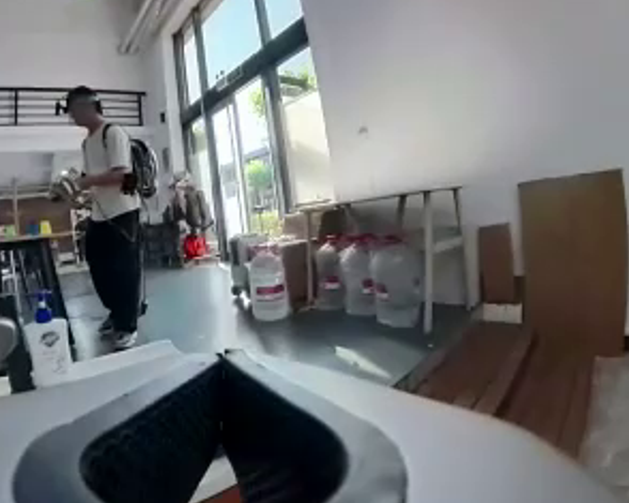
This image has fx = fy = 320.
Checking: how far is point [101, 65] from my camera right now (feet)? Format: JSON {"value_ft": 15.8}
Measured from the camera, is point [471, 270] farther than point [31, 305]? Format: JSON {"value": false}
ok so point [247, 155] and point [298, 313], which one is further away from the camera in this shot
Format: JSON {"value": "point [247, 155]"}
distance from camera to point [58, 157] (feet)? Format: JSON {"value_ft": 15.7}
Checking: how far is point [219, 7] from my camera right now (feet)? Format: JSON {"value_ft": 12.9}
